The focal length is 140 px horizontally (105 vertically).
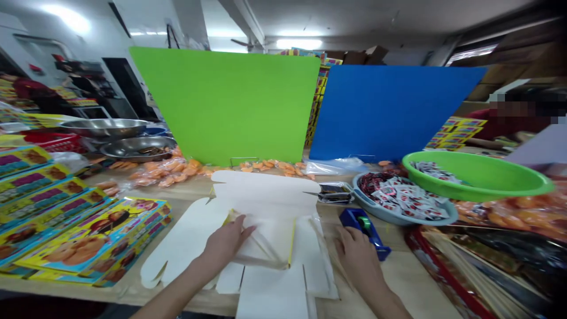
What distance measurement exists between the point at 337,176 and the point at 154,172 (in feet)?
2.876

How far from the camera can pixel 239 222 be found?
34.4 cm

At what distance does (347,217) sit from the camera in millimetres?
444

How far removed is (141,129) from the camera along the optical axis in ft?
3.011

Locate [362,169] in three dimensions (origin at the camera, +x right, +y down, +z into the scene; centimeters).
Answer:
(49.5, 7.5, 80.4)

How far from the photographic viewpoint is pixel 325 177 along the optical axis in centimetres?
71.6

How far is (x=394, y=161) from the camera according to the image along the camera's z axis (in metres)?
0.817

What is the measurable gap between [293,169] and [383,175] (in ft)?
1.309

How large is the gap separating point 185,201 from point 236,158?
339 mm

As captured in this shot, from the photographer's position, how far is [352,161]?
0.848 meters

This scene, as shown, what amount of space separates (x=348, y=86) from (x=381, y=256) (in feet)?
2.566

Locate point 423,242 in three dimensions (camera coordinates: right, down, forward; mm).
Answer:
(377, 283, 356)

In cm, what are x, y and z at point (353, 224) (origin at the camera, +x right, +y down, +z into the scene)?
(22.8, 25.7, 41.3)

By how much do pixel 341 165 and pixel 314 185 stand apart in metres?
0.549

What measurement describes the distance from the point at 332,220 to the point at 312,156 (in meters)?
0.476

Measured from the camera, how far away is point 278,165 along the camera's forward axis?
73.5 cm

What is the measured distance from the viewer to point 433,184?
1.545ft

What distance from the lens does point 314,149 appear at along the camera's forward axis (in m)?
0.804
